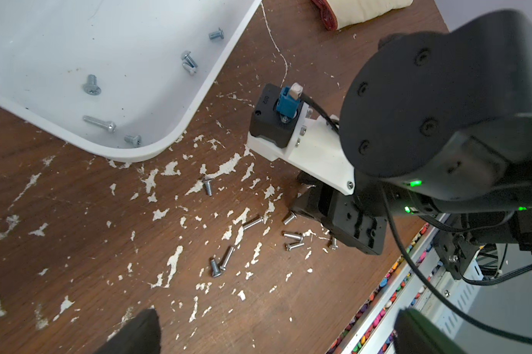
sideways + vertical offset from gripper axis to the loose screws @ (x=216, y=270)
Left 6 centimeters / down 10 centimeters

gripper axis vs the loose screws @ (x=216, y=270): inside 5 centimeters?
No

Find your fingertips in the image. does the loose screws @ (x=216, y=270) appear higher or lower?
Higher

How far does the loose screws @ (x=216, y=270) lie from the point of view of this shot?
24 centimeters

